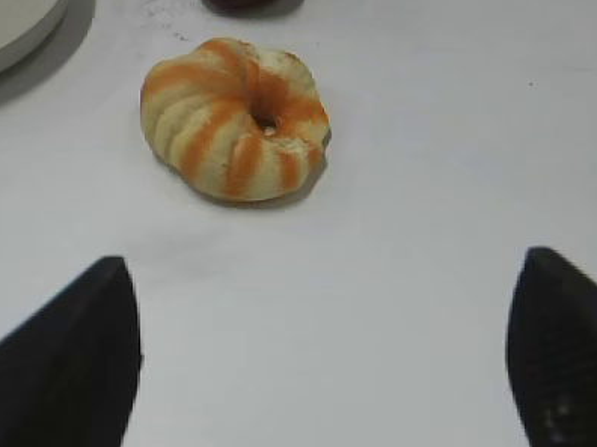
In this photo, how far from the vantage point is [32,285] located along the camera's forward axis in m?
0.37

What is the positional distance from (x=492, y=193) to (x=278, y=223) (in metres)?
0.12

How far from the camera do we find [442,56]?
44.6cm

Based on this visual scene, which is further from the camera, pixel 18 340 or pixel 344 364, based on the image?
pixel 344 364

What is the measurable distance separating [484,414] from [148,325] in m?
0.16

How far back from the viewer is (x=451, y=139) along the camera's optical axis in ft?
1.35

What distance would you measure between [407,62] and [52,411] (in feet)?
1.26

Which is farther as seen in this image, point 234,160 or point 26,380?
point 234,160

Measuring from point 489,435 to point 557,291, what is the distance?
0.796 feet

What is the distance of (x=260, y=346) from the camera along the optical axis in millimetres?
349

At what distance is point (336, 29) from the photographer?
1.508 ft

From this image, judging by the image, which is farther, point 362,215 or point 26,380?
point 362,215

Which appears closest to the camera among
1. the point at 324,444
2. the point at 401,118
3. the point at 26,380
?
the point at 26,380

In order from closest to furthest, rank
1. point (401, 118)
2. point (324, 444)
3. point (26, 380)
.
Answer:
point (26, 380), point (324, 444), point (401, 118)

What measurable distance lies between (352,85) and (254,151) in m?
0.10

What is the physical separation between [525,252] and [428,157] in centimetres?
7.4

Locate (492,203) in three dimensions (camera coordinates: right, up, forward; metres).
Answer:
(0.103, 0.010, 0.388)

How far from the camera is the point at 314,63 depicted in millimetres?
445

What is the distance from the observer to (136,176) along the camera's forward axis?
1.319 feet

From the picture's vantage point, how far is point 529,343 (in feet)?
0.37

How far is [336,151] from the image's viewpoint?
0.41 m

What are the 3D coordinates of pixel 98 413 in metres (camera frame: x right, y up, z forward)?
(-0.027, -0.025, 0.105)

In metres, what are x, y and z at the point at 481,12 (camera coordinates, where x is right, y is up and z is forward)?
(0.118, 0.136, 0.465)
